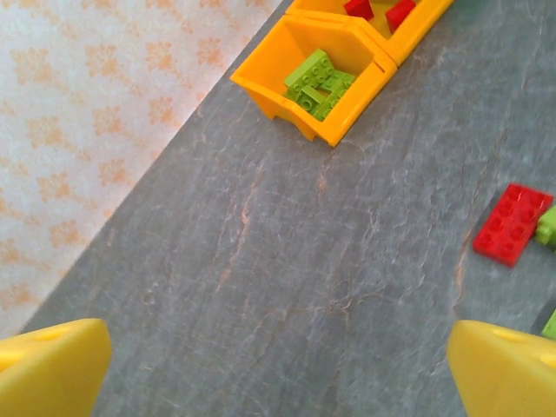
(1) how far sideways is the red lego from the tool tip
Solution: 0.189 meters to the right.
